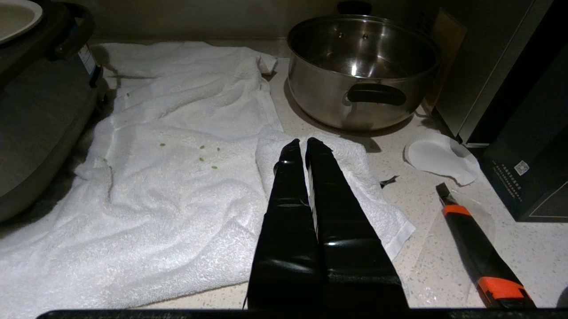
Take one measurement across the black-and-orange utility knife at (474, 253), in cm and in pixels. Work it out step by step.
Physical size ≈ 3.7 cm
Edges: (462, 262), (491, 243)
Apparent size = √((491 - 462)² + (262 - 243)²) = 35 px
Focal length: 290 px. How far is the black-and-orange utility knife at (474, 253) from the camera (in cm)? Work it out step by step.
Distance from the camera = focal length · physical size / apparent size = 290 · 3.7 / 35 = 30.7 cm
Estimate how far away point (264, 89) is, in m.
0.55
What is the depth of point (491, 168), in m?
0.41
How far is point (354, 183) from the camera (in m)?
0.32
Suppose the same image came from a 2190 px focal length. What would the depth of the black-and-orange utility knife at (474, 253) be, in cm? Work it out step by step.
Distance from the camera = focal length · physical size / apparent size = 2190 · 3.7 / 35 = 231.5 cm
